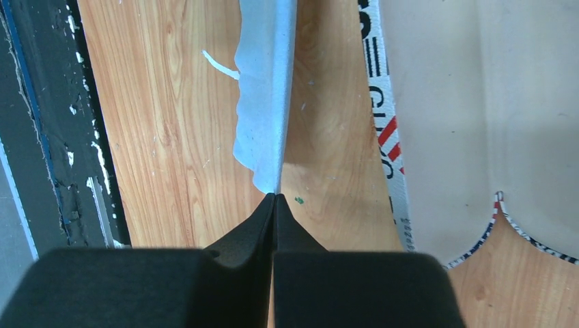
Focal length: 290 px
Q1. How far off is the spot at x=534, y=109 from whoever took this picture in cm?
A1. 12.9 centimeters

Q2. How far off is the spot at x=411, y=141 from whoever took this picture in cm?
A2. 15.8 centimeters

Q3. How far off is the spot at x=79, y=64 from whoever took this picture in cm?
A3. 22.0 centimeters

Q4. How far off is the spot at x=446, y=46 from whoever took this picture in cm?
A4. 14.0 centimeters

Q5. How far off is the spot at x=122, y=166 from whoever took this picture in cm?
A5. 23.2 centimeters

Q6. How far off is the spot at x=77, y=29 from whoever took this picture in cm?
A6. 21.1 centimeters

